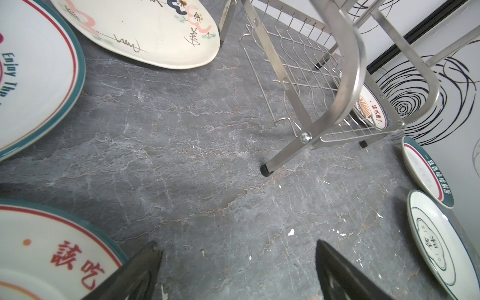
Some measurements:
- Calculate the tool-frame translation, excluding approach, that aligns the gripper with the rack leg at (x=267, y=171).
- It's 40 mm to the right and 31 mm down.
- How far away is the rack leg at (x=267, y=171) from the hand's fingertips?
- 133 mm in a straight line.
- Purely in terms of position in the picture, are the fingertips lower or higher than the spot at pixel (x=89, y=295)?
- In the picture, the fingertips appear higher than the spot at pixel (x=89, y=295).
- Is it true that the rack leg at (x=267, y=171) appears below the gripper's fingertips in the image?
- No.
